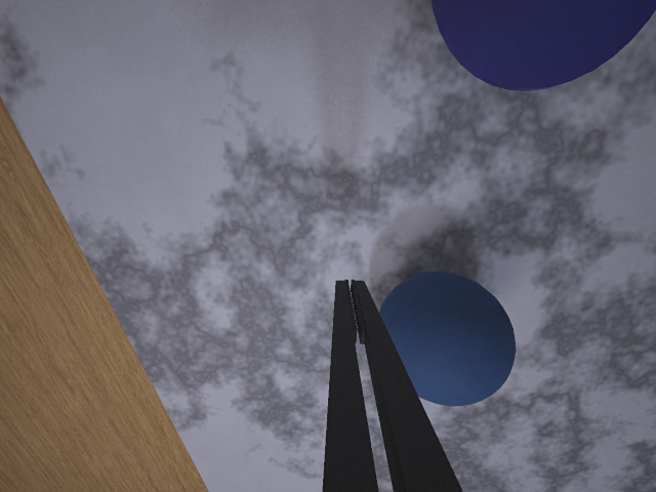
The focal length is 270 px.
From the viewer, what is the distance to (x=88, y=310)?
863mm

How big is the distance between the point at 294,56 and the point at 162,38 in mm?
60

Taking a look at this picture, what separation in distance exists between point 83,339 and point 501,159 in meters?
1.24

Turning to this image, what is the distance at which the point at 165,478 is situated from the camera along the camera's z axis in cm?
107.6

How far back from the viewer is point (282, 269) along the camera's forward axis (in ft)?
0.49

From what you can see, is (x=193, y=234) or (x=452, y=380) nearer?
(x=452, y=380)

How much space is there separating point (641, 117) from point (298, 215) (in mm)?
167

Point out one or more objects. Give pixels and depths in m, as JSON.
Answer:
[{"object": "ball", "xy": [450, 337], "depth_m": 0.098}]

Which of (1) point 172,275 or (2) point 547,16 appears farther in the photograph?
(1) point 172,275

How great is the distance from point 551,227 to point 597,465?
182 millimetres

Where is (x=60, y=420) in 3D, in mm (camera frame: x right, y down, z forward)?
(-1007, 659, 1005)

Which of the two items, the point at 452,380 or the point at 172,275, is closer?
the point at 452,380

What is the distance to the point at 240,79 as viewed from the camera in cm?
12.4

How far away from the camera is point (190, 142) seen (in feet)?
0.43

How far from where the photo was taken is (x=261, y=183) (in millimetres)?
137

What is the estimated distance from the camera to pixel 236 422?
0.18 m

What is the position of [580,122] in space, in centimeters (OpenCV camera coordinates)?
(11.8, -5.8, 12.4)

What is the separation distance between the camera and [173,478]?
107.5 cm
